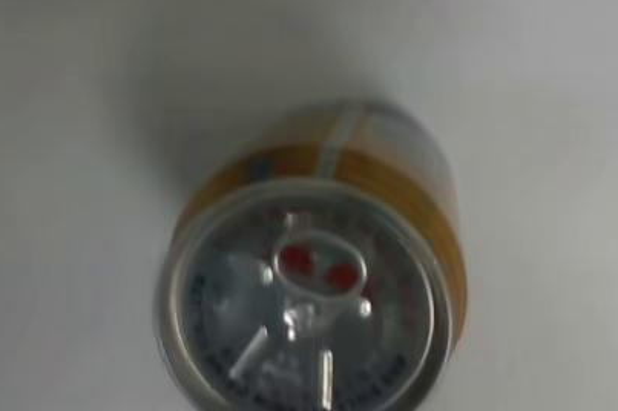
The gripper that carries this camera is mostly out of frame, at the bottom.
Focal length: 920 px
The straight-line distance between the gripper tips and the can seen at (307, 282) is 3 inches.
